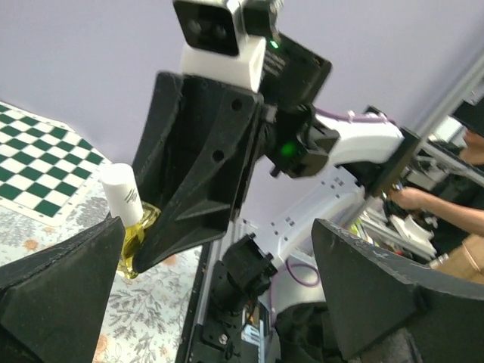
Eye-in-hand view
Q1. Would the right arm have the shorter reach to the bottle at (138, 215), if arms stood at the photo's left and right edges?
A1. No

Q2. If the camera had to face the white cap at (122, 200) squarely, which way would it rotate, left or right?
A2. Left

